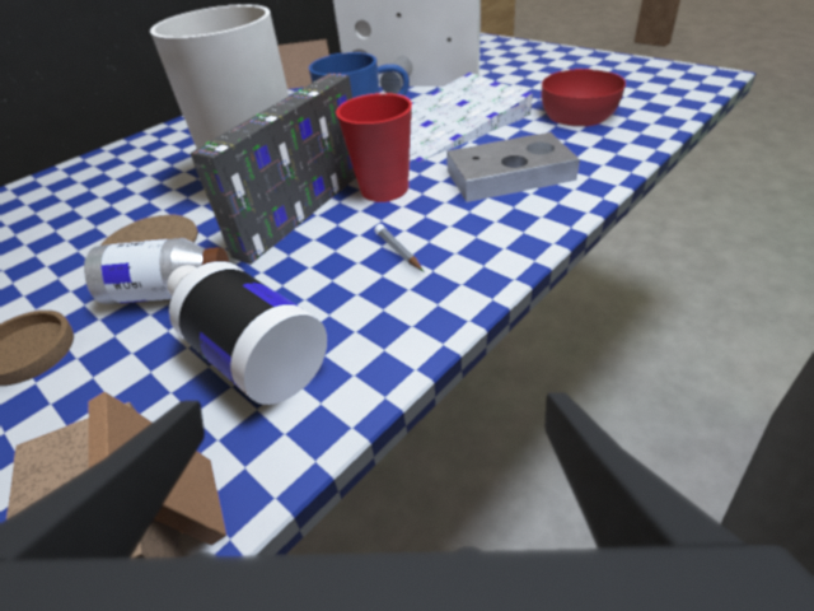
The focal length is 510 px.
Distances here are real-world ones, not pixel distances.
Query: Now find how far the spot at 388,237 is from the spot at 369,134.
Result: 10.3 cm
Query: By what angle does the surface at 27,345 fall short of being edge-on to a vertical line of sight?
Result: 90 degrees
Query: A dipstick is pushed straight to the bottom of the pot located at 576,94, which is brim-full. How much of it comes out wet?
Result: 3.6 cm
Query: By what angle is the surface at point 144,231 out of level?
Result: 0 degrees
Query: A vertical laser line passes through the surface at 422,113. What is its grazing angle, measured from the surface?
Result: 81 degrees
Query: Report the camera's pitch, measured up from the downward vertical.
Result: 48 degrees
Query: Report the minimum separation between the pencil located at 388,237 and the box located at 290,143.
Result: 8.4 cm
